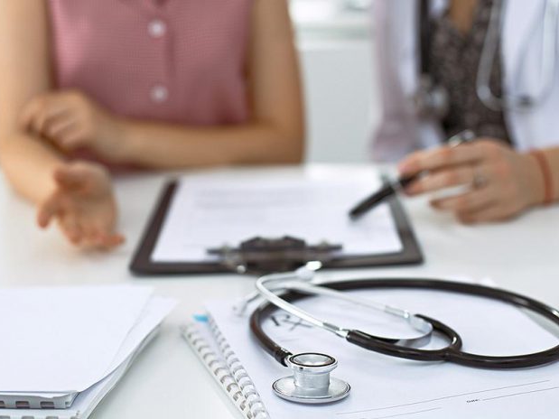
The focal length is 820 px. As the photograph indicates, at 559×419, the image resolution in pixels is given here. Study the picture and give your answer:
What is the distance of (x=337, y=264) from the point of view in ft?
2.64

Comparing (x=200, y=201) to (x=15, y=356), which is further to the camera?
(x=200, y=201)

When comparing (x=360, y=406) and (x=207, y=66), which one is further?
(x=207, y=66)

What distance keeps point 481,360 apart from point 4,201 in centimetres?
73

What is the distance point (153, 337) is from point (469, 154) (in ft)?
1.71

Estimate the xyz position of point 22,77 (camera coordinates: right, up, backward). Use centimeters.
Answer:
(-39, 20, -126)

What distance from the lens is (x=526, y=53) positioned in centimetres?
133

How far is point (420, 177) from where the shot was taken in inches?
40.1

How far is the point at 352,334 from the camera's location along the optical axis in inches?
22.1

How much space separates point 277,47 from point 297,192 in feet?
1.39

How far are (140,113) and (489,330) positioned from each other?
87 centimetres

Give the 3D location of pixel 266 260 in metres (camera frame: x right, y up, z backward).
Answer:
(-0.01, -0.05, -0.80)

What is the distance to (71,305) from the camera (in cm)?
65

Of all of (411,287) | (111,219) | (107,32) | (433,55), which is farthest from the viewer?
(433,55)

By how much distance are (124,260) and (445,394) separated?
43 centimetres

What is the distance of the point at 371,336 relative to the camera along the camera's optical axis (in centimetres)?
56

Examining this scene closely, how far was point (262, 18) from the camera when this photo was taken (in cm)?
138

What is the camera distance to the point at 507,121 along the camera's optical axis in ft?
4.73

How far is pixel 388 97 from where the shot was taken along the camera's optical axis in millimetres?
1621

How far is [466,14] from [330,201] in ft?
2.28

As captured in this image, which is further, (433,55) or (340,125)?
(340,125)

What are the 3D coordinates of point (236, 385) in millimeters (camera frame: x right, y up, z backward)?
(-29, -117, -549)

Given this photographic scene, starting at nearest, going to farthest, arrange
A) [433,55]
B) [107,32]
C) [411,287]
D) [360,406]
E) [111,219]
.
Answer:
[360,406] → [411,287] → [111,219] → [107,32] → [433,55]
